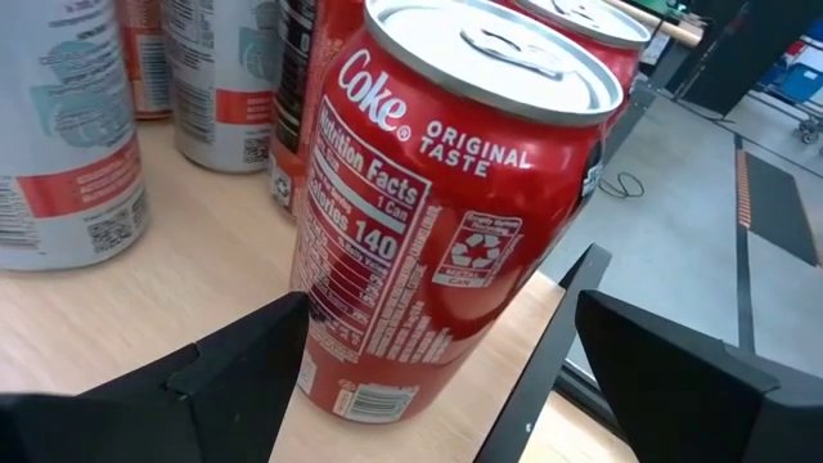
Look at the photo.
Q: If the camera were rotated 180 degrees about its viewing axis, would the red can @ (x=589, y=21) appear to the left of the gripper?
A: yes
Q: First claim: the Coke can @ (x=470, y=100) is nearer the camera than the red can @ (x=589, y=21). Second claim: the red can @ (x=589, y=21) is nearer the camera than the Coke can @ (x=470, y=100). Which is false, the first claim or the second claim?
A: the second claim
Q: Which side edge of the image, right or left, would the red can @ (x=589, y=21) reach if pushed sideways along the longest route out?
A: left
